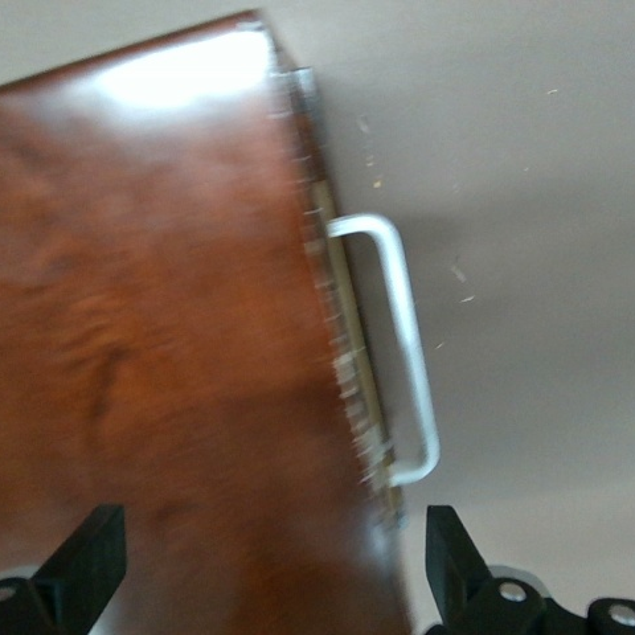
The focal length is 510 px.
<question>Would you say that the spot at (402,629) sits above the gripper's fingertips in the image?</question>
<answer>No.</answer>
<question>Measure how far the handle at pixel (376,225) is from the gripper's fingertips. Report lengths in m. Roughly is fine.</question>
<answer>0.15m.</answer>
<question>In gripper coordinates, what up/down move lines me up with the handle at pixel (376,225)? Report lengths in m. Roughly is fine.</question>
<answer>Up: 0.10m.</answer>
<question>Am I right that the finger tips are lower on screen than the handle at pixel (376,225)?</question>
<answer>Yes.</answer>
